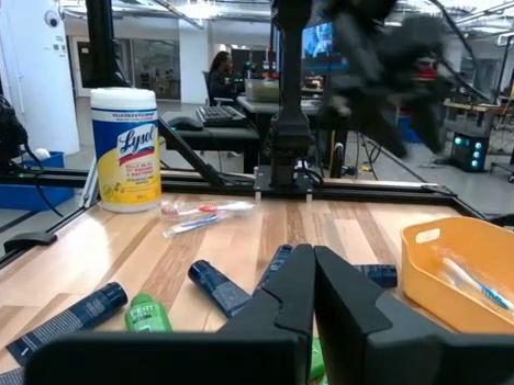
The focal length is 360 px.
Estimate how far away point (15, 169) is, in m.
0.792
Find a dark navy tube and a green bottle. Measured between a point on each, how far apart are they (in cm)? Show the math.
Dark navy tube: at (85, 316), depth ≈ 34.8 cm
Green bottle: at (145, 317), depth ≈ 33.7 cm
Offset across the image ≈ 6.4 cm
Depth offset = 34.8 - 33.7 = 1.1 cm
Straight-line distance = √(offset across the image² + depth offset²) = √(6.4² + 1.1²) = 6.5 cm
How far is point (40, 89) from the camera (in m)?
3.338
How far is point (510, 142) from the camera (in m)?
4.867
